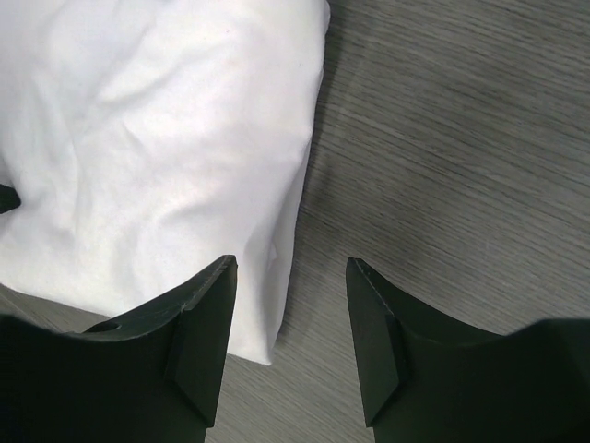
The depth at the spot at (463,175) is 0.17 m.
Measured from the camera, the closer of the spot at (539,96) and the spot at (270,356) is the spot at (539,96).
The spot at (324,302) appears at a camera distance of 0.20 m.
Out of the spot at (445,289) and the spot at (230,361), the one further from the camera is the spot at (230,361).
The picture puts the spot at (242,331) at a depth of 0.18 m.
